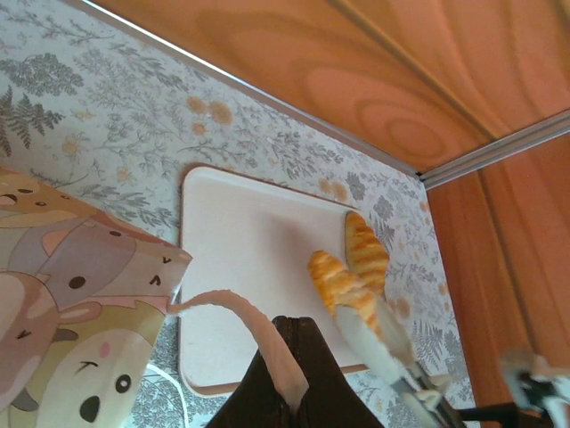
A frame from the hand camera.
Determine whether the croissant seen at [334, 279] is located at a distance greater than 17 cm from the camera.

Yes.

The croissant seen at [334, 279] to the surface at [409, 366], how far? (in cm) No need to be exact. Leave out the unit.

12

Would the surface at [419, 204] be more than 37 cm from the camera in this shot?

Yes.

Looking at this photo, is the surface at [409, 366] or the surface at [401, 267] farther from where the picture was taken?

surface at [401, 267]

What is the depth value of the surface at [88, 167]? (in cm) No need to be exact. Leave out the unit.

37

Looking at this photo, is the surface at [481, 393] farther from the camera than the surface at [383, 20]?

Yes.

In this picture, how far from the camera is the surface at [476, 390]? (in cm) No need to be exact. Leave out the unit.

74

